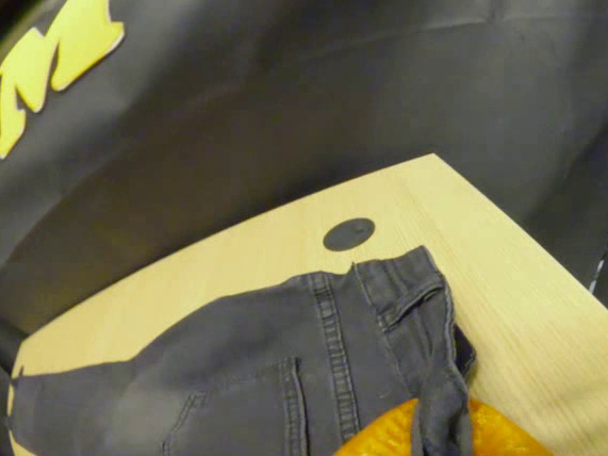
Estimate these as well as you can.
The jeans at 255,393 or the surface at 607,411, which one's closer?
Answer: Should be the surface at 607,411.
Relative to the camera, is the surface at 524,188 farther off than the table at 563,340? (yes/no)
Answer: Yes.
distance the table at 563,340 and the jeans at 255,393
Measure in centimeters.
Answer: Roughly 19.3 centimetres in a straight line.
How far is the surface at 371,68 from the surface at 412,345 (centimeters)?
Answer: 38.3 centimetres
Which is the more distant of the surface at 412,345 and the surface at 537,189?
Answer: The surface at 537,189 is further away.
